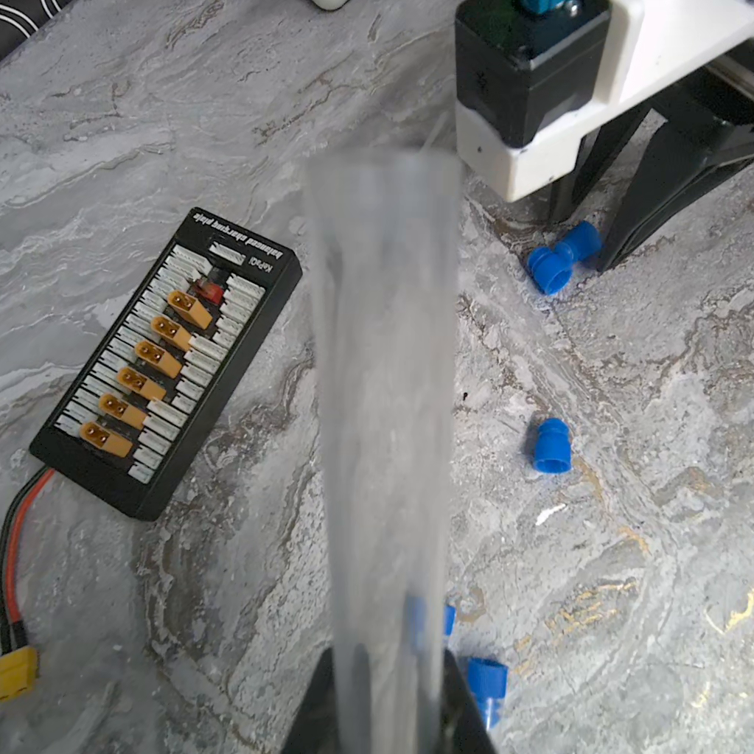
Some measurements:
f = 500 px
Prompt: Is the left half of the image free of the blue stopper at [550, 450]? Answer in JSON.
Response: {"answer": "yes"}

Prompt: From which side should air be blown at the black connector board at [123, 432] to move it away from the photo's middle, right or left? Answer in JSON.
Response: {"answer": "right"}

